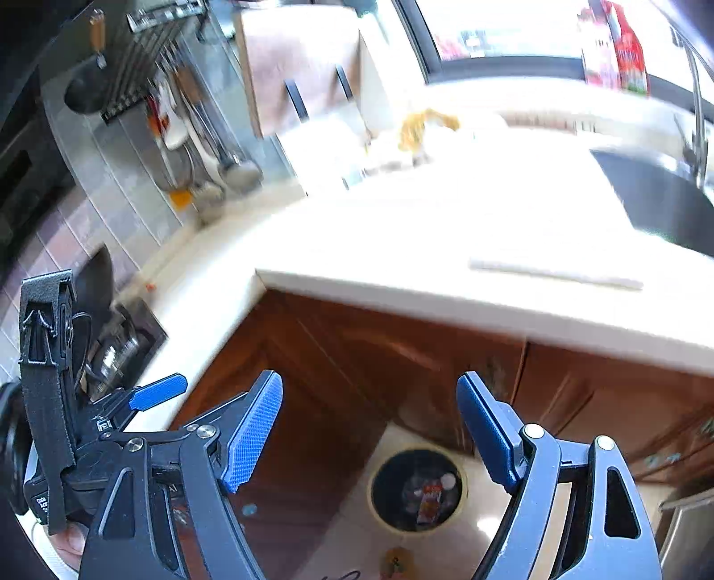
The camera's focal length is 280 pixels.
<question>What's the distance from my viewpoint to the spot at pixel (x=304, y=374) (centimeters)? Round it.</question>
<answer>53</answer>
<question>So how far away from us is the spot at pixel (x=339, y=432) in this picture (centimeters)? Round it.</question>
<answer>69</answer>
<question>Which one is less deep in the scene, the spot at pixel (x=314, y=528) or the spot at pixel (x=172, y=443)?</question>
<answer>spot at pixel (x=172, y=443)</answer>
